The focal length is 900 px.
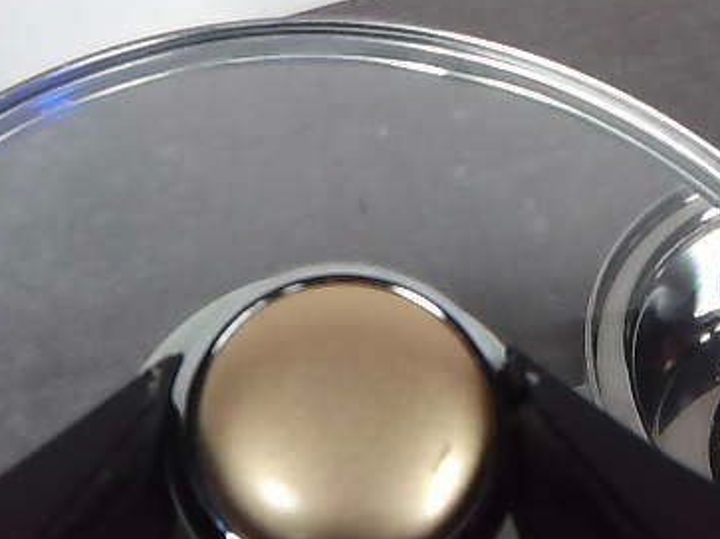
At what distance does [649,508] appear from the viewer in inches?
3.47

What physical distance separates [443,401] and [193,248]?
57.7 centimetres

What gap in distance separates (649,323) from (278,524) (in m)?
0.332

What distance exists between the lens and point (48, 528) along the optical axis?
0.084 meters

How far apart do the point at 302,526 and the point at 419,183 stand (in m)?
0.562

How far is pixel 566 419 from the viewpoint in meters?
0.107

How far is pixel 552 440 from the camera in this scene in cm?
10.4

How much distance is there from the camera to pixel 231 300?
0.382 feet

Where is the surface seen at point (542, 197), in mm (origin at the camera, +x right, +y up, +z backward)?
(125, 50, -616)

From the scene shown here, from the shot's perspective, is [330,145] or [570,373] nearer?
[570,373]

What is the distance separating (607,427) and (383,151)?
59.2 centimetres

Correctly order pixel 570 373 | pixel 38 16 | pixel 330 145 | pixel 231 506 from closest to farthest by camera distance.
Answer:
pixel 231 506 < pixel 570 373 < pixel 330 145 < pixel 38 16

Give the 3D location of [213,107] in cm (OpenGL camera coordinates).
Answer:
(-13.0, 14.4, -78.9)

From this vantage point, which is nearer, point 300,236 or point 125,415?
point 125,415

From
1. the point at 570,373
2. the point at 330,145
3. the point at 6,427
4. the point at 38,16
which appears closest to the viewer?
the point at 570,373

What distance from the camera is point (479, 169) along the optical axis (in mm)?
650

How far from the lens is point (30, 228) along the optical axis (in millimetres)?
737

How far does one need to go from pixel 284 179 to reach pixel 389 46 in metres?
0.513

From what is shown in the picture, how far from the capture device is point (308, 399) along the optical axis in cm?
10.6

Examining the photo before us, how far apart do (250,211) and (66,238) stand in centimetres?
15.7

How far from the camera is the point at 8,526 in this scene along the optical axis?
85mm

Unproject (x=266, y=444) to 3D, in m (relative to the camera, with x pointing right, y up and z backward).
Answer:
(-0.011, -0.020, -0.104)
